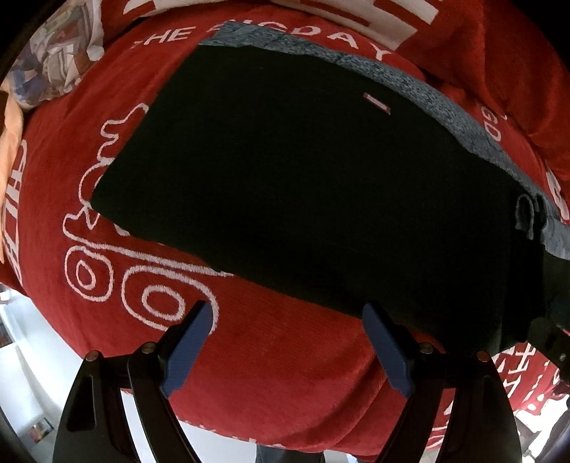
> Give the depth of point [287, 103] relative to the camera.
203 mm
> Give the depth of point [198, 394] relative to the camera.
244 mm
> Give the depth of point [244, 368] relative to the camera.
247 mm
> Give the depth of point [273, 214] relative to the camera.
204 mm
